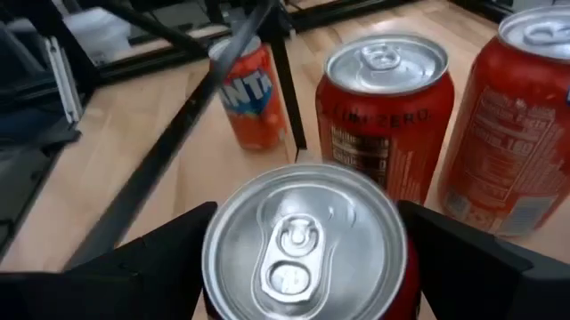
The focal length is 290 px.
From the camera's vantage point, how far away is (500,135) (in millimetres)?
137

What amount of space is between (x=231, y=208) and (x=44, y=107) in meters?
0.702

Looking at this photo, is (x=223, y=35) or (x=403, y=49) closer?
(x=403, y=49)

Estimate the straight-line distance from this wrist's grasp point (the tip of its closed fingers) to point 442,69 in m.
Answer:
0.081

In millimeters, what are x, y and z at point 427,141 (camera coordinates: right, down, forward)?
(64, -9, 127)

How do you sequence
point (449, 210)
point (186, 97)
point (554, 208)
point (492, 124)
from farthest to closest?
point (186, 97)
point (449, 210)
point (554, 208)
point (492, 124)

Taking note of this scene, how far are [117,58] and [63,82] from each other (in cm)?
16.1

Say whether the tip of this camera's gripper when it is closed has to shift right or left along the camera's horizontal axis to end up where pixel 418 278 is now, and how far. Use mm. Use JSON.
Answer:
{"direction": "right", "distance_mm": 26}

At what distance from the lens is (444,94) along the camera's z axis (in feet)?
0.399

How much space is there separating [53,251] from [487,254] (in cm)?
38.5

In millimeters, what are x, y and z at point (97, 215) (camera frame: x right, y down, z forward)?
(-214, 63, 331)

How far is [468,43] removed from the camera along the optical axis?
44.1cm

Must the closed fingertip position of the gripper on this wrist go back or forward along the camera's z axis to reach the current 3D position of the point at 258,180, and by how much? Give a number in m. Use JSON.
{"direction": "back", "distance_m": 0.021}

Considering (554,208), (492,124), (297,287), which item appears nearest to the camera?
(297,287)

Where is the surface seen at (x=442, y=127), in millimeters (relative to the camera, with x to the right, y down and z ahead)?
(71, -15, 128)

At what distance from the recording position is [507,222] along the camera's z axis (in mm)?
174

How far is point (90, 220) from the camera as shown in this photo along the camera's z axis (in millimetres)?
327

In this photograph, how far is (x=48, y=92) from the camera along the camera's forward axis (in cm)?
57.9

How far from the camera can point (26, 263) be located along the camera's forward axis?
11.84 inches

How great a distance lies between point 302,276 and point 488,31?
1.813 ft

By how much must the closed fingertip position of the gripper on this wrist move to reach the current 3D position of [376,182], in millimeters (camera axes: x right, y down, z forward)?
(36, -8, 35)

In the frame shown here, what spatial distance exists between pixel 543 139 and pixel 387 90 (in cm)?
7.5

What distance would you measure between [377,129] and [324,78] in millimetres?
39

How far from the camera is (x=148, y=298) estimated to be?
64 mm

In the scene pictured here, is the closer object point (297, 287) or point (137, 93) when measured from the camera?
point (297, 287)

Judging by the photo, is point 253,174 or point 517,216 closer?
point 517,216

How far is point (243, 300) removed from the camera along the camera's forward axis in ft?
0.230
